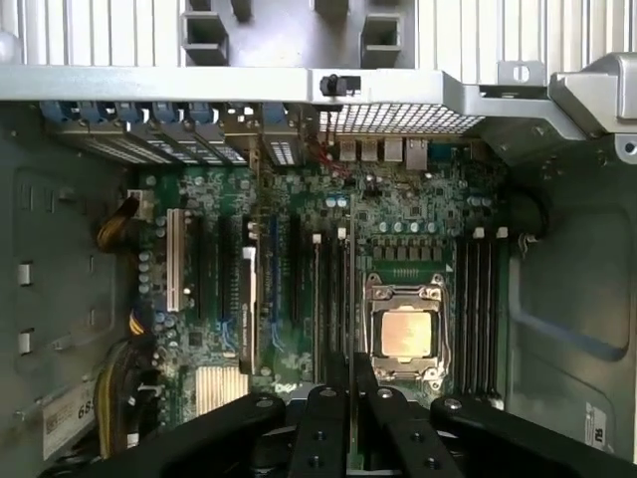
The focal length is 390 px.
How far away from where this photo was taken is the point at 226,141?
24.2cm

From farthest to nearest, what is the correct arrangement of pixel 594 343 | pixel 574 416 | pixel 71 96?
pixel 574 416 > pixel 594 343 > pixel 71 96

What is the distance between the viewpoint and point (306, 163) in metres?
0.33

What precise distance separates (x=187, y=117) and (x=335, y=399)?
0.18 metres

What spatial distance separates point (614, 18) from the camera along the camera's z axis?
36.3 cm

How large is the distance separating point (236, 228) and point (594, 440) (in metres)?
0.29

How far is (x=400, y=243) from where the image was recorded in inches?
13.37

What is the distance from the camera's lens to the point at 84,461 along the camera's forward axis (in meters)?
0.27

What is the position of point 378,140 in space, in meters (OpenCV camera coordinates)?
(0.049, -0.083, 0.317)

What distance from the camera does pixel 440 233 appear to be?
34.1cm

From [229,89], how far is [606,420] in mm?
276

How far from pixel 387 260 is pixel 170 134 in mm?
198

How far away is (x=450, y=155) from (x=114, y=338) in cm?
31.7

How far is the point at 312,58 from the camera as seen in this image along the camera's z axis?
0.35 meters

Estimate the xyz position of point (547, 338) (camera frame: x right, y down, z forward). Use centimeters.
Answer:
(17.0, 7.0, 28.7)

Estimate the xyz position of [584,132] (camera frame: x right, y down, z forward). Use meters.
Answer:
(0.142, -0.059, 0.206)

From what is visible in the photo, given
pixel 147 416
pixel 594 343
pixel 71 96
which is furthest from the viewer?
pixel 147 416

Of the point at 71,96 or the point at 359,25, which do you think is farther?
the point at 359,25

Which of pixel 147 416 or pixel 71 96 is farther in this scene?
pixel 147 416

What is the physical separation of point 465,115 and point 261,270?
0.540 ft

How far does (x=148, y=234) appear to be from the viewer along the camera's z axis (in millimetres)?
336

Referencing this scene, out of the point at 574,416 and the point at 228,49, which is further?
the point at 228,49

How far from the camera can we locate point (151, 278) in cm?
33.6
